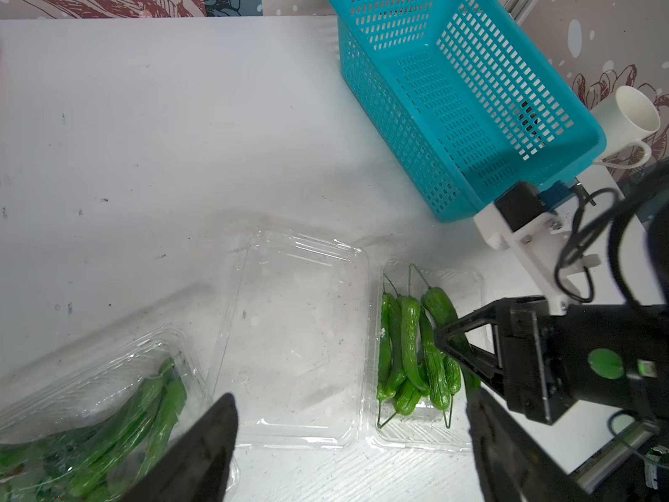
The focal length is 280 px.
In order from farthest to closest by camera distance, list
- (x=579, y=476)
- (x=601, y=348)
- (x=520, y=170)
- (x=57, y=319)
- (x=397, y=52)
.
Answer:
(x=397, y=52), (x=520, y=170), (x=579, y=476), (x=57, y=319), (x=601, y=348)

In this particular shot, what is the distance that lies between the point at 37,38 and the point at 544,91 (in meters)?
0.672

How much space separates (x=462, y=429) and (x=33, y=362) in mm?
426

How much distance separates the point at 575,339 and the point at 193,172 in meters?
0.391

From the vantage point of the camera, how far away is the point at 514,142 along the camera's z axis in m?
0.439

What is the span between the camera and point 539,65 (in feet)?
1.243

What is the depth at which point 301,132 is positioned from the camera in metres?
0.393

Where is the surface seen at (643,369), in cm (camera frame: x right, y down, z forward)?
(16.1, 5.7, 13.9)

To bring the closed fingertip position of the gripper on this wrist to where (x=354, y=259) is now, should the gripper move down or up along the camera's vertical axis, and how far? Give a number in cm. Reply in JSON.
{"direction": "up", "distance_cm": 3.9}

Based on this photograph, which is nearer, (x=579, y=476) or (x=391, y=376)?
(x=391, y=376)

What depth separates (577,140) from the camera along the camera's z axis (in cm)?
37.0

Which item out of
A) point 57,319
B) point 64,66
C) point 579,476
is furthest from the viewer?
point 64,66

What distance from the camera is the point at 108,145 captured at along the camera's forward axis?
13.27 inches

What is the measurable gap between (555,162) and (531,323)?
0.322m

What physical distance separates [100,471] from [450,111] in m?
0.580

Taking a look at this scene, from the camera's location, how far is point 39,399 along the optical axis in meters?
0.258

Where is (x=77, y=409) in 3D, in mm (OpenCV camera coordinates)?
(-225, 130, 260)

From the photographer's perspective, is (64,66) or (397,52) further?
(397,52)

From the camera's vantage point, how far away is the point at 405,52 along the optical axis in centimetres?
47.7

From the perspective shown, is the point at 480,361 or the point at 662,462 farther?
the point at 662,462

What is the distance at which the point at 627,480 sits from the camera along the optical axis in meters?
0.323

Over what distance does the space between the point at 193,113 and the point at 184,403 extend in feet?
1.042

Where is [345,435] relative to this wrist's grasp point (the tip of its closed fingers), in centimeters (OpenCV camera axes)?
(0.7, 12.8, 19.5)

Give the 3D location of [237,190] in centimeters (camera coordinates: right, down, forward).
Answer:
(-11.8, -7.0, 34.9)

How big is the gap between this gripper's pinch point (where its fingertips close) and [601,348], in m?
0.160

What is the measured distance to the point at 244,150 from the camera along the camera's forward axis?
1.207 ft

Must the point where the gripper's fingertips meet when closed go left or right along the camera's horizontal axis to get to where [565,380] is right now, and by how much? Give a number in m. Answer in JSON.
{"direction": "right", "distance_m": 0.140}
